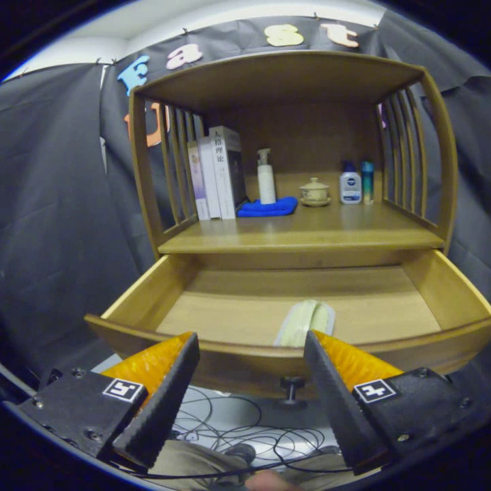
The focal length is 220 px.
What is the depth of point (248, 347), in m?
0.154
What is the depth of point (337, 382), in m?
0.075
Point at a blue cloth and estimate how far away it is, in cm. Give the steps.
Position in the image: (281, 206)
Edge pixels: (238, 211), (296, 204)
Apparent size = sqrt((296 - 238)^2 + (211 - 204)^2) = 58 px
True size ≈ 14.7 cm
Distance = focal length * true size / apparent size = 220 * 14.7 / 58 = 55.8 cm
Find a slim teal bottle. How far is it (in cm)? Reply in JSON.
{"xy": [367, 164], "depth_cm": 51.0}
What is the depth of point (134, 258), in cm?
109.3
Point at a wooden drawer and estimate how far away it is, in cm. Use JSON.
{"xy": [415, 316], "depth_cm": 27.6}
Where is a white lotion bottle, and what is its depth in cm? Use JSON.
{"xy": [264, 168], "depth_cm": 55.6}
